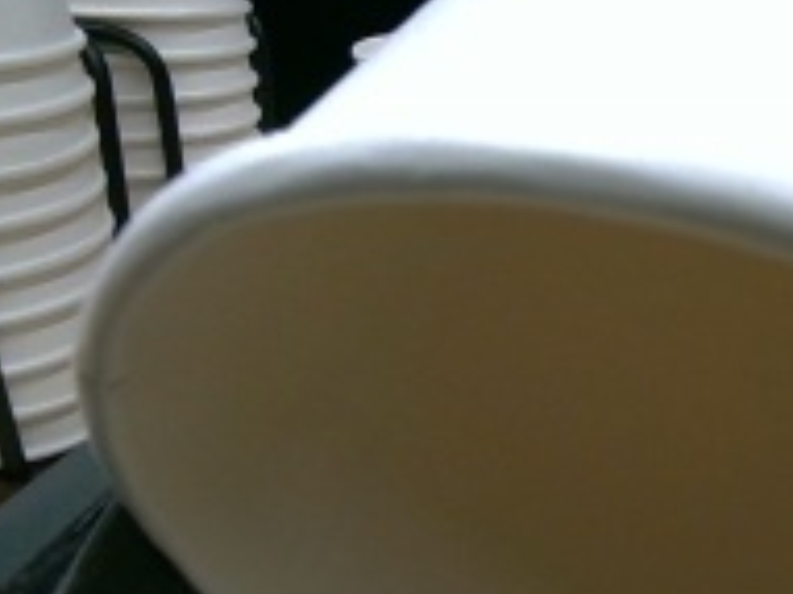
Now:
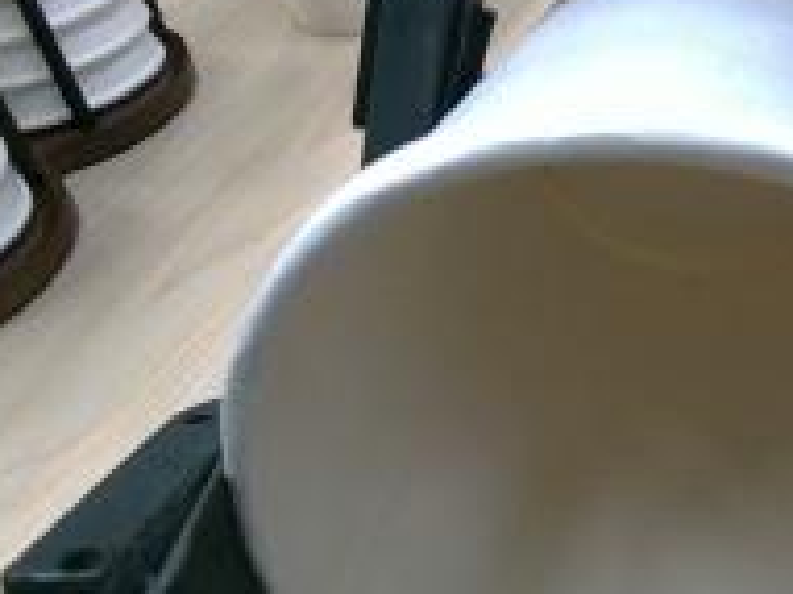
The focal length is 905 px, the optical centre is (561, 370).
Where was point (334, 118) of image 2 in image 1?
hidden
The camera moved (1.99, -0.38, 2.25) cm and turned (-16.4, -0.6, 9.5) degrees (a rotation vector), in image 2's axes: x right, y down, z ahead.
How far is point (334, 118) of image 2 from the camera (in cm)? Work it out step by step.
In image 1: hidden, so can't triangulate
Depth by eye ≈ 33.3 cm
